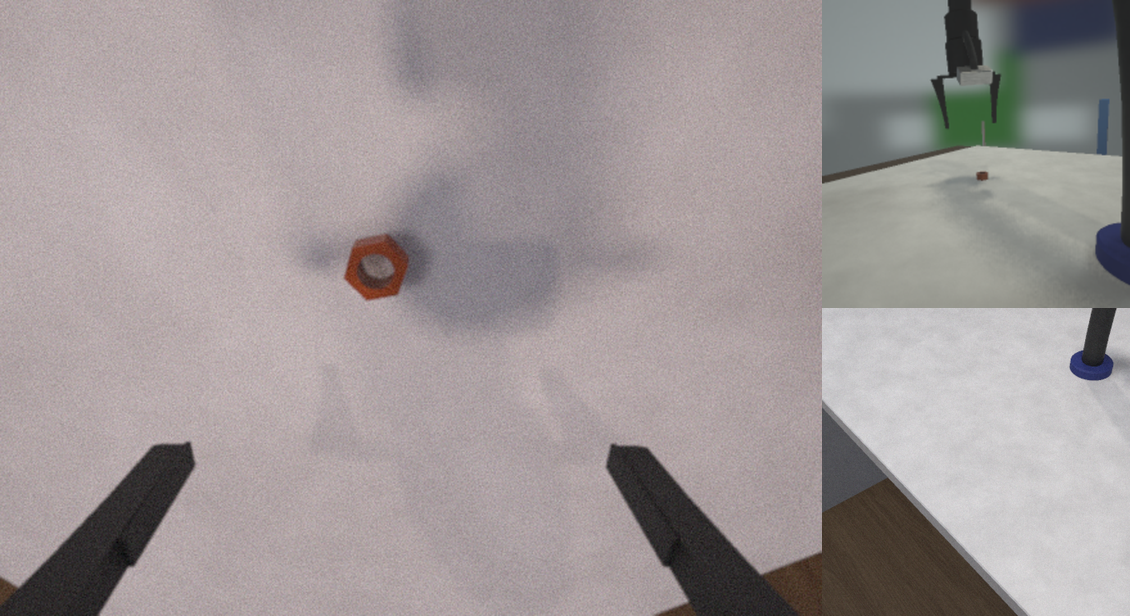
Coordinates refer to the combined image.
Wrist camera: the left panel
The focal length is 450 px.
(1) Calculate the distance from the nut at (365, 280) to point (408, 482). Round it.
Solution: around 13 cm
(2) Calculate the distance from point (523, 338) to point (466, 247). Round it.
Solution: around 6 cm
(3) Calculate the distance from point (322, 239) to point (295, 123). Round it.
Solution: around 5 cm
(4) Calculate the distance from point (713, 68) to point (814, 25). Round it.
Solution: around 4 cm
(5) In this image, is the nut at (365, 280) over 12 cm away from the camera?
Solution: yes
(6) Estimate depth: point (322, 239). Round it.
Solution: around 21 cm
